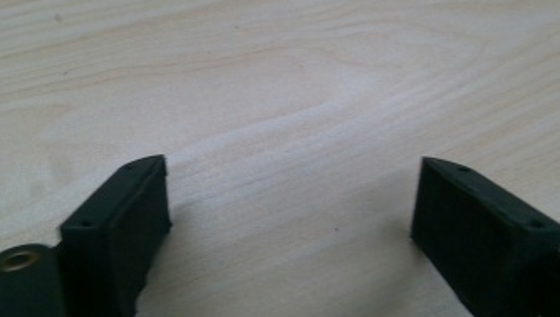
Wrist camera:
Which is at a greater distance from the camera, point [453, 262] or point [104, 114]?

Point [104, 114]

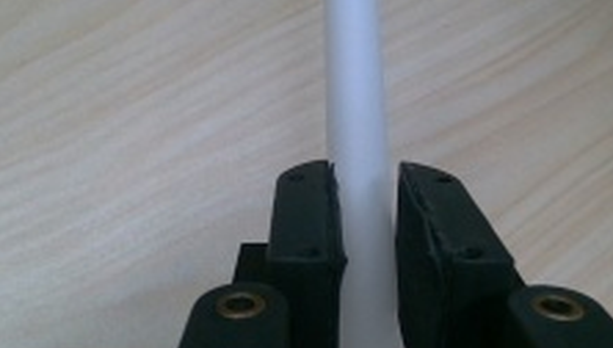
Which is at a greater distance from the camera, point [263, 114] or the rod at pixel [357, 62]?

Point [263, 114]

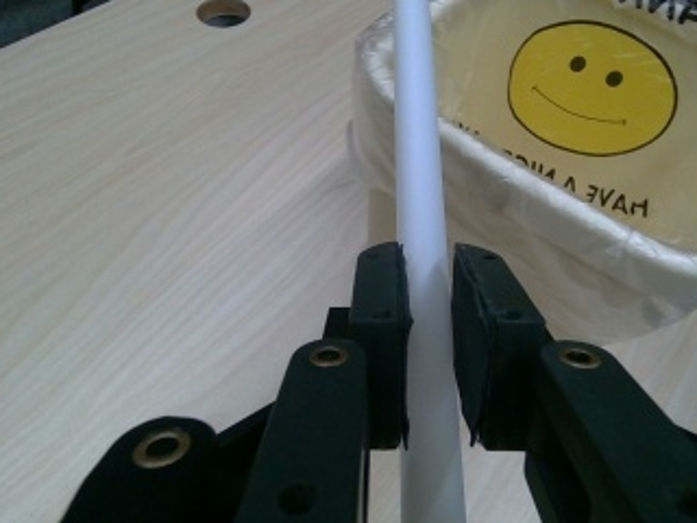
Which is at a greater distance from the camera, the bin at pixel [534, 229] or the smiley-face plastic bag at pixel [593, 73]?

The smiley-face plastic bag

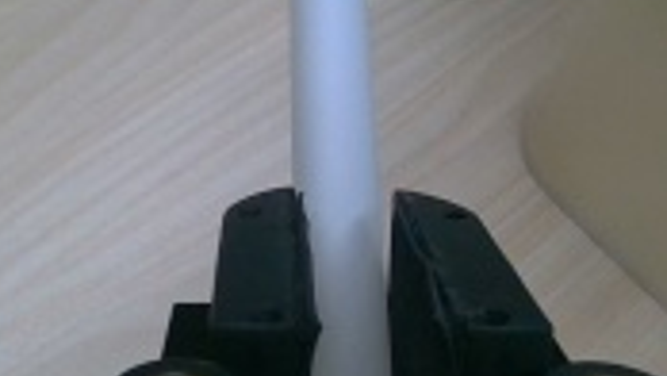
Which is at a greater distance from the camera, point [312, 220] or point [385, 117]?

Point [385, 117]

